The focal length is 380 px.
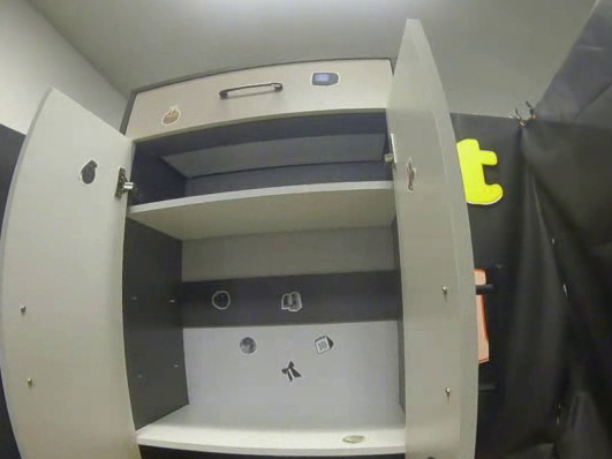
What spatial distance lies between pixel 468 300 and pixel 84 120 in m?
0.229

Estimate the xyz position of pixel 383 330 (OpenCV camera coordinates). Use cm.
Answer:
(6.3, 9.1, 28.3)

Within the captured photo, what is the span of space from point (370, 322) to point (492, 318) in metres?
0.168

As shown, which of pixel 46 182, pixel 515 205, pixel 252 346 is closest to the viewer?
pixel 46 182

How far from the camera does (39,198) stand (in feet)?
0.518

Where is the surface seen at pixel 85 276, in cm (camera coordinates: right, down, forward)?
(-13.0, 2.3, 19.0)

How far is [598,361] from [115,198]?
442 millimetres

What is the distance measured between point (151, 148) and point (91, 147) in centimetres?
5.8

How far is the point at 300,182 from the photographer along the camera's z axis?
0.320m

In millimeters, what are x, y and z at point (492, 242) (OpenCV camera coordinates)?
(211, 9, 384)

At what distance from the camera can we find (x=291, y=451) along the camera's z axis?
0.174m

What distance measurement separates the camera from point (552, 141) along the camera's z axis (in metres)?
0.334

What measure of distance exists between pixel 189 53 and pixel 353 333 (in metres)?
0.791

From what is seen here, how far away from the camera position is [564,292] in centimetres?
32.4

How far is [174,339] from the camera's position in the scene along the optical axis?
0.940ft

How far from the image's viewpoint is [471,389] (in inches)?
3.58

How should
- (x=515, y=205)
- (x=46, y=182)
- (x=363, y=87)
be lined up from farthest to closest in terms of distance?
(x=515, y=205) > (x=363, y=87) > (x=46, y=182)

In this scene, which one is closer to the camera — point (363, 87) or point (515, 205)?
point (363, 87)

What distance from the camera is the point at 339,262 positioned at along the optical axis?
30.3 centimetres

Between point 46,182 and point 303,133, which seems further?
point 303,133

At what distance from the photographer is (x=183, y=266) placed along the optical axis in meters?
0.319

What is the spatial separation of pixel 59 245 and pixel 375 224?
0.226 m

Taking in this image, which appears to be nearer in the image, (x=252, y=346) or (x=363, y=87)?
(x=363, y=87)
